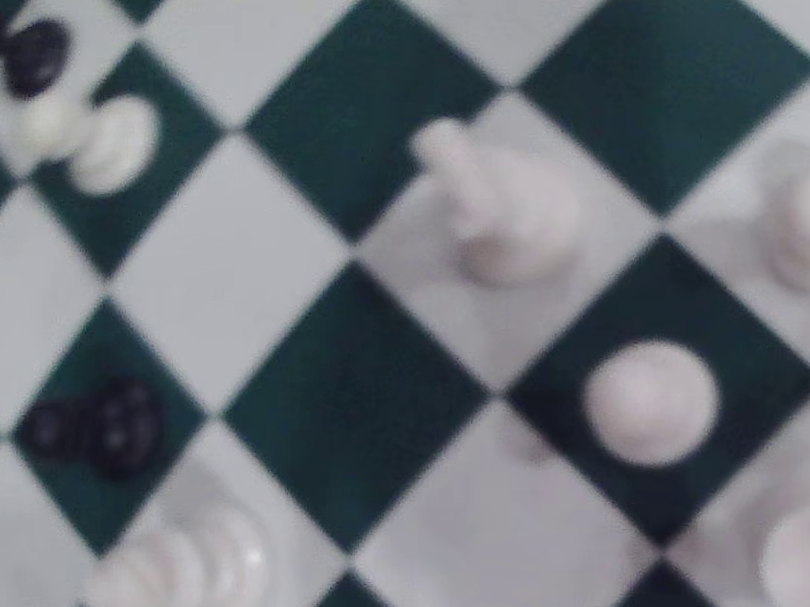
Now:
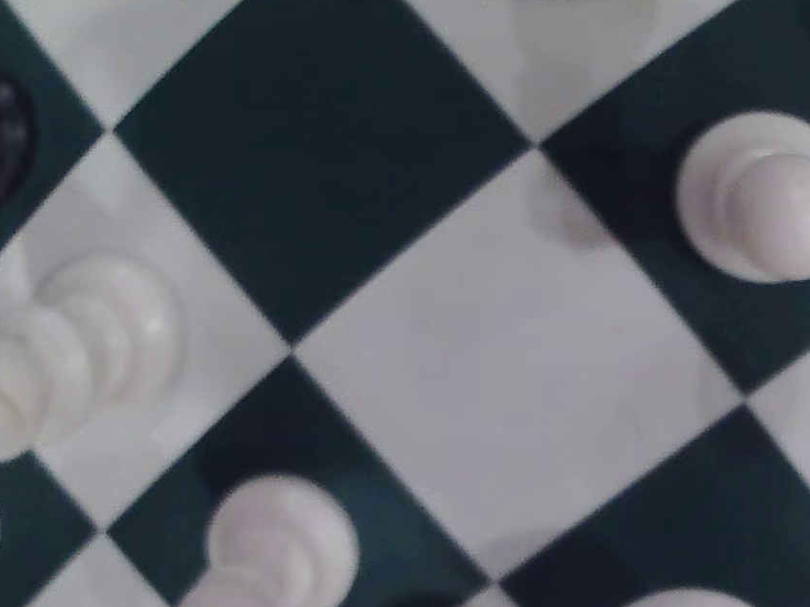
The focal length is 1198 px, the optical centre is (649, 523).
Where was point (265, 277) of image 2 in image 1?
[328, 511]
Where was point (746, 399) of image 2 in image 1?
[663, 553]
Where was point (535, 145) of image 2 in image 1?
[497, 395]
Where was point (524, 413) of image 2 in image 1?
[515, 587]
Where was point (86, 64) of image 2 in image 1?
[194, 371]
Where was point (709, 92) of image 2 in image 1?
[607, 336]
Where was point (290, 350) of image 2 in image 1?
[349, 562]
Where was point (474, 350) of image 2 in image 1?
[474, 547]
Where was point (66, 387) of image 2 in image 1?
[189, 577]
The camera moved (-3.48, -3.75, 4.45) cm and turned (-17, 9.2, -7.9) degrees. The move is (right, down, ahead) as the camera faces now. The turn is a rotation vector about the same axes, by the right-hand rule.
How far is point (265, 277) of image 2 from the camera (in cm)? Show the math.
In image 1: (328, 511)
Lens distortion: too large to triangulate
Estimated depth ≈ 12.9 cm
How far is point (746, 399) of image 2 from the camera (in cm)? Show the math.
In image 1: (663, 553)
Lens distortion: small
Corrected for the turn = (663, 553) rotated by (17, -9.2, 7.9) degrees = (486, 176)
Disparity in x = 486 − 746 = -260 px
Pixels from centre = 486 − 649 = -163 px
Depth = (focal length × move right − pixels from centre × move ahead) ÷ disparity = (1198 × (-3.48) − (-163) × 4.45) ÷ (-260) = (-4169.04 − (-725.35)) ÷ (-260) = -3443.69 ÷ (-260) = 13.2 cm
